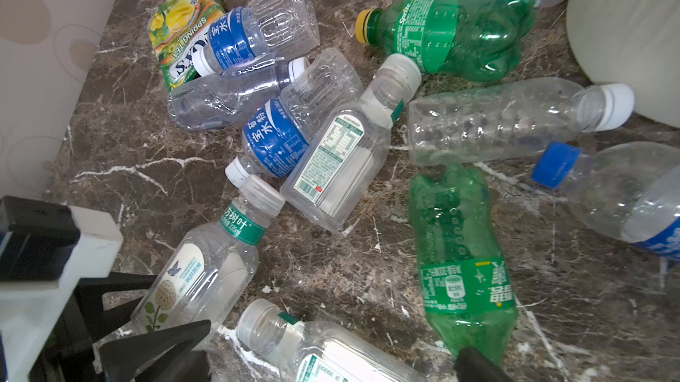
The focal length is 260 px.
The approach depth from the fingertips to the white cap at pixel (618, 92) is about 14.1 centimetres.
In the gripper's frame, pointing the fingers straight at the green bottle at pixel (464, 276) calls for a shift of 8.9 centimetres right and 2.2 centimetres down.
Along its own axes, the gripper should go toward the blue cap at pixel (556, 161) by 16.3 centimetres right and 3.7 centimetres up.
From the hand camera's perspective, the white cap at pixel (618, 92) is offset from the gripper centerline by 7.9 centimetres up.
